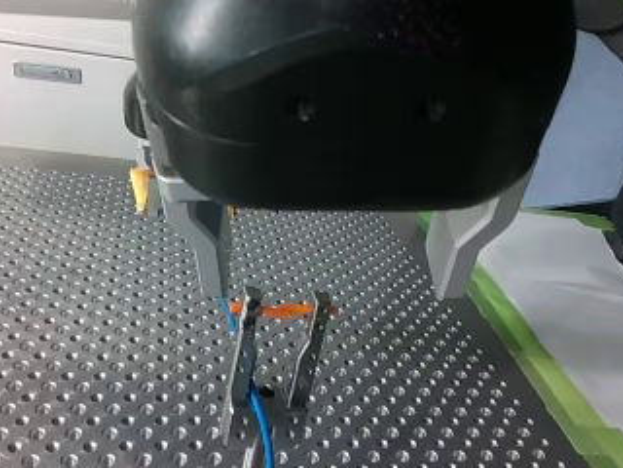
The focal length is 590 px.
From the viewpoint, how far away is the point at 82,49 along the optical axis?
1089mm

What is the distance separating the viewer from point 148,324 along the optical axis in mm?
443

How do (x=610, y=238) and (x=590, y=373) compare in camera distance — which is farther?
(x=610, y=238)

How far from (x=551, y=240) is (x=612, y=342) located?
22.5cm

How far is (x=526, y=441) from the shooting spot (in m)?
0.411

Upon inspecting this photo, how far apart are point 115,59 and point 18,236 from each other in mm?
685

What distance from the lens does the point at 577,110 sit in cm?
103.6

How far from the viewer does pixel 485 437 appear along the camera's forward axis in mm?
407

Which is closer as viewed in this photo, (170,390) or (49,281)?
(170,390)

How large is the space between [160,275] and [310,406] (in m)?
0.189

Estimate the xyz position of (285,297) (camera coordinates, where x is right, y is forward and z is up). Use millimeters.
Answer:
(-23, 516, -56)

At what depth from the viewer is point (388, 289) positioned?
568mm

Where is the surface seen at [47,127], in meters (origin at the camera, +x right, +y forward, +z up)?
(-0.507, 1.129, 0.204)

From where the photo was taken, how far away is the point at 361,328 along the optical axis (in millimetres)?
497

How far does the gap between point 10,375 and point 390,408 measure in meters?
0.253

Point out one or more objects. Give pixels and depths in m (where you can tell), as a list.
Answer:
- orange band (289, 311)
- clip (246, 351): 0.204 m

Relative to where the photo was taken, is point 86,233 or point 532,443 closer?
point 532,443

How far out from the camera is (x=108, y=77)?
3.668ft
